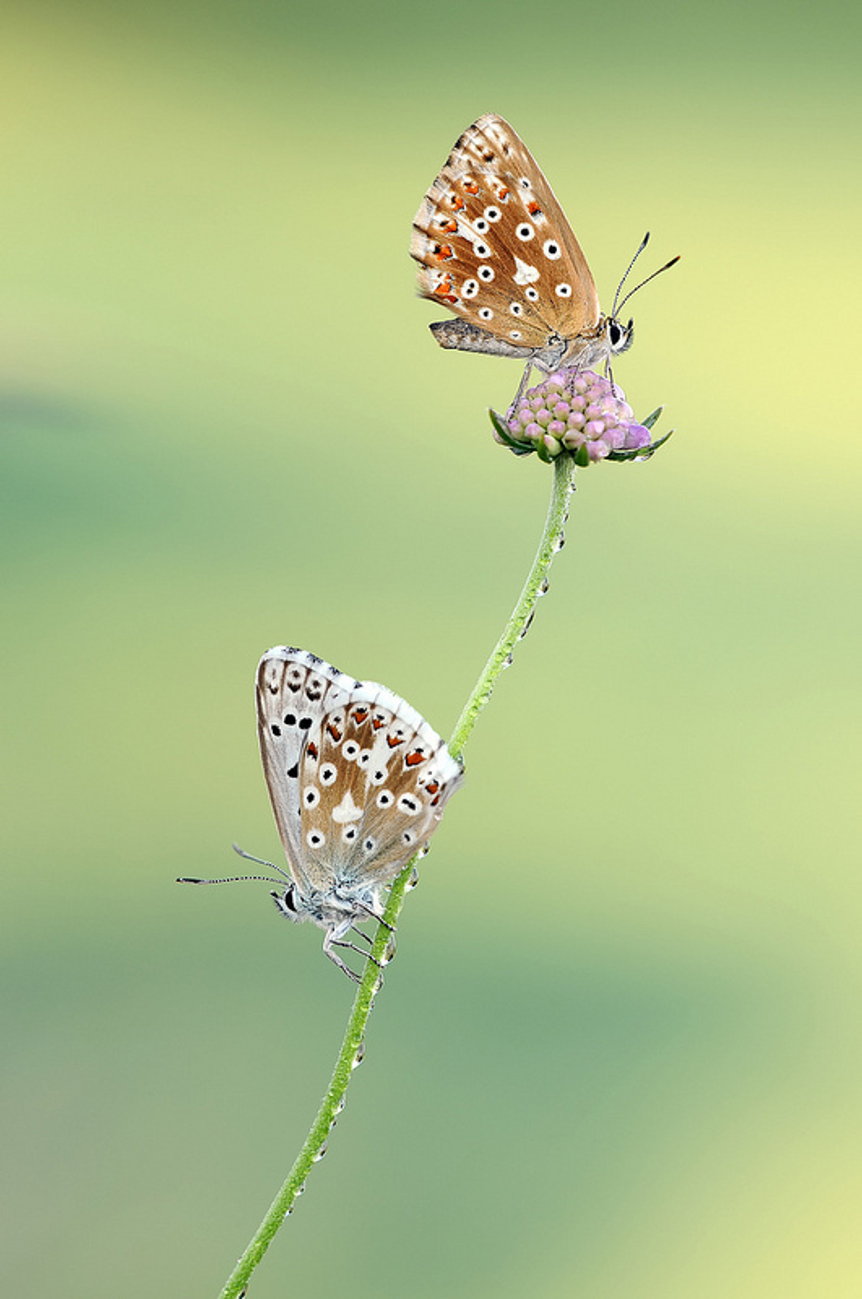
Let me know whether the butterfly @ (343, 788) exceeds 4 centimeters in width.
no
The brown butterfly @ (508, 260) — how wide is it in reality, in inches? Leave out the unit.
0.7
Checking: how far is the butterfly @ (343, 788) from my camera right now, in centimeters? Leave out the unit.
11.7
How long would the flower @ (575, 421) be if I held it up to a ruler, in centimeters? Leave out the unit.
1.1
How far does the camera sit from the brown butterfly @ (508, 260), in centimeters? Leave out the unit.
13.0
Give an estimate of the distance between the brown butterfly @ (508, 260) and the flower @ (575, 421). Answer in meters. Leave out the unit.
0.017
